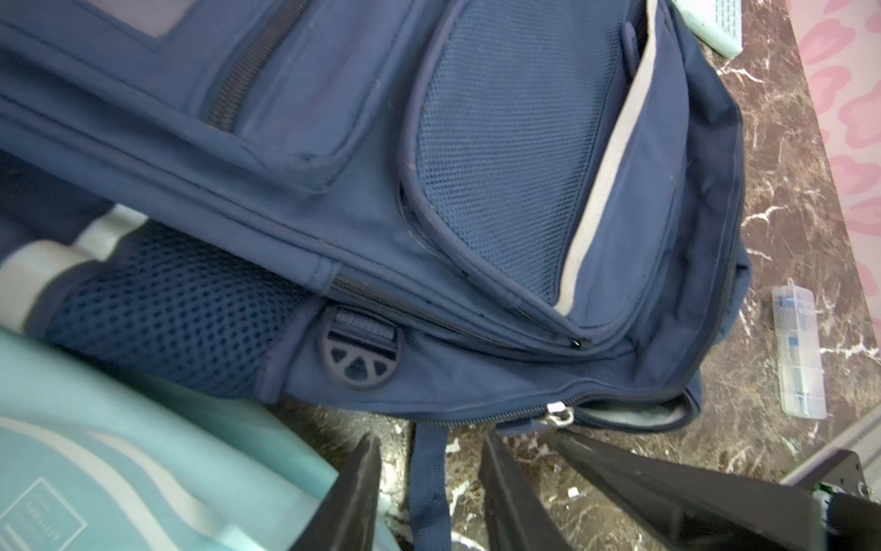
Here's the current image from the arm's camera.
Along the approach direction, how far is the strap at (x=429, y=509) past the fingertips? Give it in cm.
3.7 centimetres.
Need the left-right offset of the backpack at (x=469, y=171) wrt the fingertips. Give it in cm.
1.5 centimetres right.
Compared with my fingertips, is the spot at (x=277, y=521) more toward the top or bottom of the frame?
Bottom.
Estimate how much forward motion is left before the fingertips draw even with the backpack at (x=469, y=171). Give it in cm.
6.4 centimetres.
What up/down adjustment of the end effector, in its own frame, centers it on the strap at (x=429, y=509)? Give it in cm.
10.2 centimetres down.
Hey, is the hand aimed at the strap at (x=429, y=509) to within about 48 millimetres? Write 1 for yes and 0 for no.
0
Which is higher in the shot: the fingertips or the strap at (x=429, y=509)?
The fingertips.
